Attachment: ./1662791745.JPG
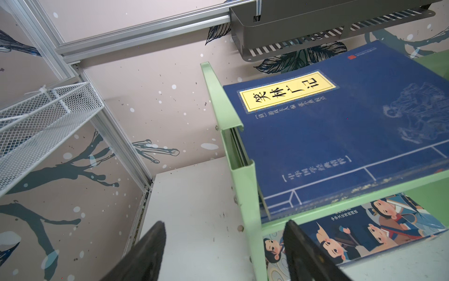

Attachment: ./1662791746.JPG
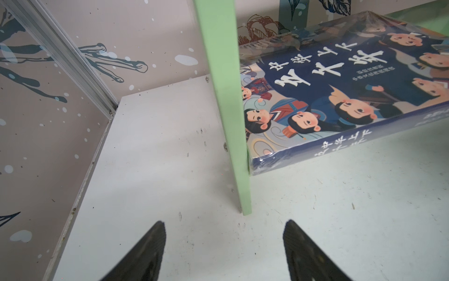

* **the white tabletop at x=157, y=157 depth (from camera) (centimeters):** 32.6
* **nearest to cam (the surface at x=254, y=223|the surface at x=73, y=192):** surface at x=254, y=223
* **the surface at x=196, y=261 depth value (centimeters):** 21.0
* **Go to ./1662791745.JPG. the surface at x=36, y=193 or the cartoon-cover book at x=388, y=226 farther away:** surface at x=36, y=193
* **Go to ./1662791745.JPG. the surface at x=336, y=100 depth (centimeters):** 14.6
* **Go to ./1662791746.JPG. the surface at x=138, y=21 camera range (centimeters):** 38.8
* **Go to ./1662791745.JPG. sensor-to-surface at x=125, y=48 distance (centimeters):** 40.2
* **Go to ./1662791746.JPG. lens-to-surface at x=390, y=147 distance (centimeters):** 26.0
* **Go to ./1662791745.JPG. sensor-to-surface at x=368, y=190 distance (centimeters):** 12.6
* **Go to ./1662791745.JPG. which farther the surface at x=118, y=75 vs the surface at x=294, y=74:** surface at x=118, y=75
